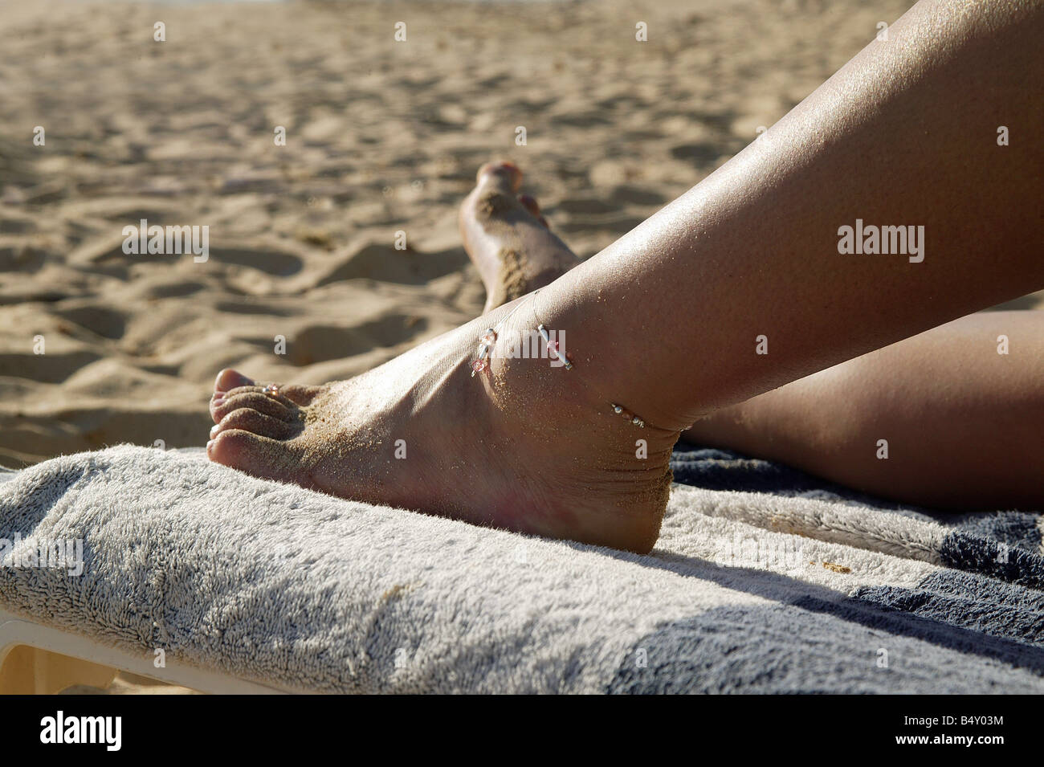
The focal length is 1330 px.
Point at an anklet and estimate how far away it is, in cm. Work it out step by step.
Location: (552, 351)
Opposite edges: (483, 332), (644, 422)
Size in pixels = √((644 - 483)² + (422 - 332)²) = 184 px
Physical size ≈ 8.8 cm
Depth = focal length × physical size / size in pixels = 1330 × 8.8 / 184 = 63.6 cm
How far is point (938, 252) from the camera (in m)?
0.505
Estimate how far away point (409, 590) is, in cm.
52.1
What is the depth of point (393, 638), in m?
0.515
